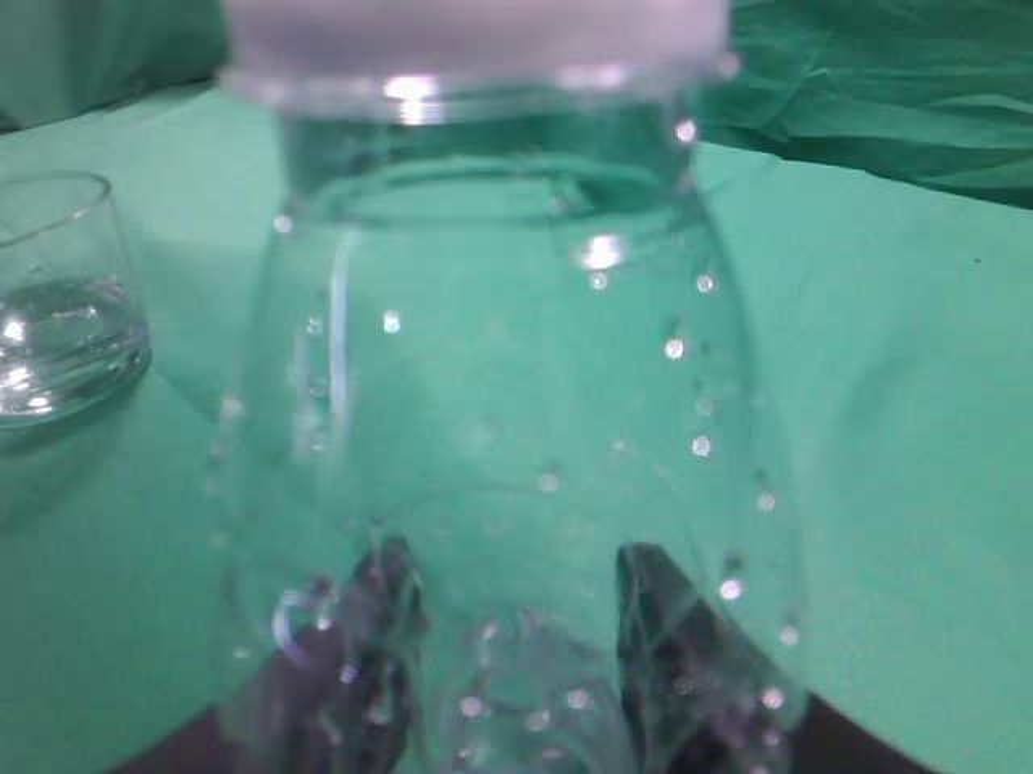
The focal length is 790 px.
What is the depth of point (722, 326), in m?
0.336
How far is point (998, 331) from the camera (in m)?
0.304
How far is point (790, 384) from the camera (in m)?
0.293
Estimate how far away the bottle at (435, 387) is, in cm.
31.2
